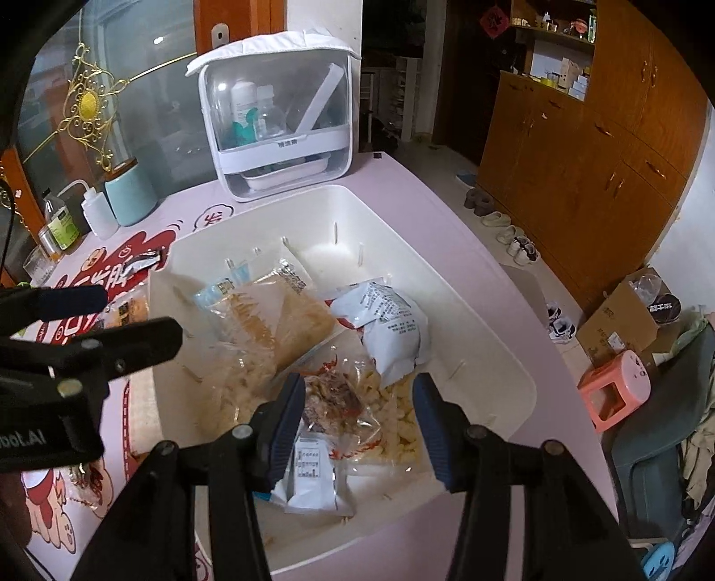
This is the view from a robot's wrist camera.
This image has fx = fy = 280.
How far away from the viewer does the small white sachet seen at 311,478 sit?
About 181 millimetres.
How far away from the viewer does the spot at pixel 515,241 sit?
About 1472 millimetres.
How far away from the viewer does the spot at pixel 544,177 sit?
About 1251 millimetres.
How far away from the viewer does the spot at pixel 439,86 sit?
About 2126 millimetres.
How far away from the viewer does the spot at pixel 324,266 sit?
About 344 millimetres.
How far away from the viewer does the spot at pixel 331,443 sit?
About 198 millimetres.
